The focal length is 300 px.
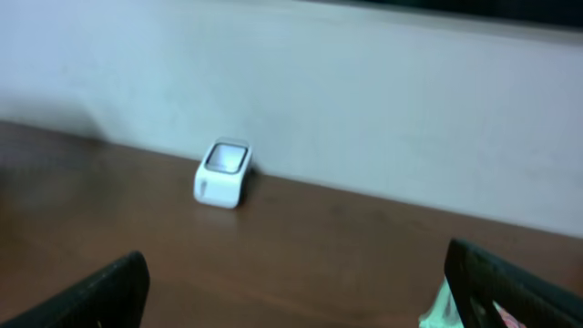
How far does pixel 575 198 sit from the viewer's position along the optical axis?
1.936 ft

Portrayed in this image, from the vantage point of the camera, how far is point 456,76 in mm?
538

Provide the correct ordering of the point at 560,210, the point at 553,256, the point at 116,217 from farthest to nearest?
the point at 560,210, the point at 553,256, the point at 116,217

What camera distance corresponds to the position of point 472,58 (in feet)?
1.711

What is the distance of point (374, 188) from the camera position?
2.179 feet

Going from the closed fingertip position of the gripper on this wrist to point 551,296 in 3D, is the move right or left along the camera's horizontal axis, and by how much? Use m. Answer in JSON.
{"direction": "right", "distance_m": 0.054}

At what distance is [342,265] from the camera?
1.537ft

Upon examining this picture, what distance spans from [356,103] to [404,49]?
0.418ft

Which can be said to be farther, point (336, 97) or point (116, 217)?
point (336, 97)

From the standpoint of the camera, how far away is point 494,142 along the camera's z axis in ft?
1.885

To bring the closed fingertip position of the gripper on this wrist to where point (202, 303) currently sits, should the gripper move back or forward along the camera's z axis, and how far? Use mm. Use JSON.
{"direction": "forward", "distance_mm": 280}

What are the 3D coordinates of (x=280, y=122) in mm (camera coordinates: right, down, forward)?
(-19, -87, 640)

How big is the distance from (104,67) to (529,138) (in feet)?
2.952

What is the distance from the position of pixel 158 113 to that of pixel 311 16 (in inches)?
16.00

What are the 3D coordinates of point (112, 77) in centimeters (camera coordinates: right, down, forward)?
(-40.3, -19.4, 67.0)

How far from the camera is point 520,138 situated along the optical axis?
1.844ft

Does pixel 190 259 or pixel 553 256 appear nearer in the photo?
pixel 190 259

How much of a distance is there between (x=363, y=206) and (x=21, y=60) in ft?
2.842

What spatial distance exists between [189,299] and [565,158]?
0.708 metres

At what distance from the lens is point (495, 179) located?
1.984ft

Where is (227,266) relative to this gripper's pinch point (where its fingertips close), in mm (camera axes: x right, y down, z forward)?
(-91, 119, 342)

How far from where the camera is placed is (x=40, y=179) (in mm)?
569

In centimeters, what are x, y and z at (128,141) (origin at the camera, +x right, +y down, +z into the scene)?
(-40.0, -5.3, 73.6)

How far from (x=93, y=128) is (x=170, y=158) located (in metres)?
0.223

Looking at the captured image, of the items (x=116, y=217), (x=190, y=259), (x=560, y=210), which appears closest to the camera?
(x=190, y=259)

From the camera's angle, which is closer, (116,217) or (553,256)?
(116,217)

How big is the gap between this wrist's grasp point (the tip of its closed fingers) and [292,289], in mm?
351
